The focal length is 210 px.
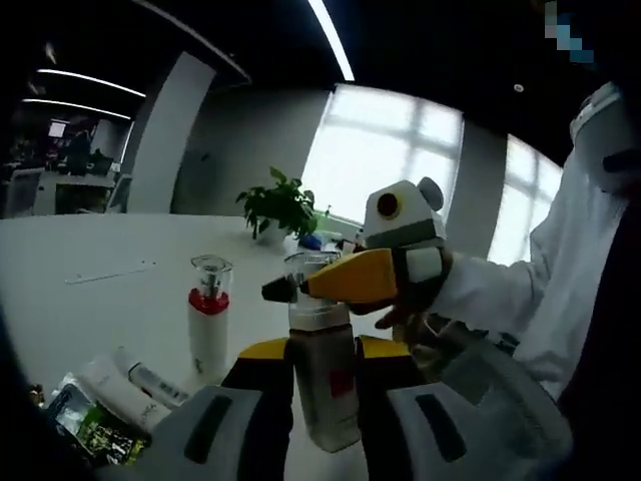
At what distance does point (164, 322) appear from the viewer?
26.5 centimetres

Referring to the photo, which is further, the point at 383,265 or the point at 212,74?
the point at 212,74

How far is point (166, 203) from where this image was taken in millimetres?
2388

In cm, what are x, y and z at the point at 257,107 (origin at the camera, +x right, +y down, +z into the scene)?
(-101.9, -203.2, 267.4)

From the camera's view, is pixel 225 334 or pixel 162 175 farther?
pixel 162 175

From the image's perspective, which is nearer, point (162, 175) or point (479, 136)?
point (479, 136)

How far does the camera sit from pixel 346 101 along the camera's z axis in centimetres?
238.4

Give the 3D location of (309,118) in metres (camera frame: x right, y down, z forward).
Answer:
(-0.192, -1.624, 2.497)

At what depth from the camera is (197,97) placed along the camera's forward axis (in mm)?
2096

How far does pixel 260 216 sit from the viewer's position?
926mm

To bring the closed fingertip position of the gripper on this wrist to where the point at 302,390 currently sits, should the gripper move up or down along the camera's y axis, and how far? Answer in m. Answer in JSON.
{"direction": "down", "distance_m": 0.033}

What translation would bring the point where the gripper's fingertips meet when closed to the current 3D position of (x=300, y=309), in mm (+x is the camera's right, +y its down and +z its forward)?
(-9, -15, -20)

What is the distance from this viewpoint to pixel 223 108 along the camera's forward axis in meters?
2.844

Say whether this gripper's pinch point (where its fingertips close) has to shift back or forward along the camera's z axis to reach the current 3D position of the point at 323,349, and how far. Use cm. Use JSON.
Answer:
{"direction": "back", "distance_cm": 2.7}

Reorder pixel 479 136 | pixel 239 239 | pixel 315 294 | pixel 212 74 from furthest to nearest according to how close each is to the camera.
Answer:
pixel 212 74
pixel 479 136
pixel 239 239
pixel 315 294

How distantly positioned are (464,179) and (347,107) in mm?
1730

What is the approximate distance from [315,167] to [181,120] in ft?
6.703

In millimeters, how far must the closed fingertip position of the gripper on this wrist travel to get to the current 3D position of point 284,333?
292

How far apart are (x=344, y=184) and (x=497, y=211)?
76.51 inches

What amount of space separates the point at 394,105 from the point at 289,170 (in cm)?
162.0

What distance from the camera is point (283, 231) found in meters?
0.990

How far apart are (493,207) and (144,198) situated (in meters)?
4.366

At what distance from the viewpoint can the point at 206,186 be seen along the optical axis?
115.65 inches

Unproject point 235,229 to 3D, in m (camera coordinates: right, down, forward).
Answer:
(-0.487, -0.057, 1.095)

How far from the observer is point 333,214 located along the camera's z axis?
99.91 inches

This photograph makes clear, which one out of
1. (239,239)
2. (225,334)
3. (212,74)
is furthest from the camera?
(212,74)

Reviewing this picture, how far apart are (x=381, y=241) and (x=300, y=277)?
0.122 m
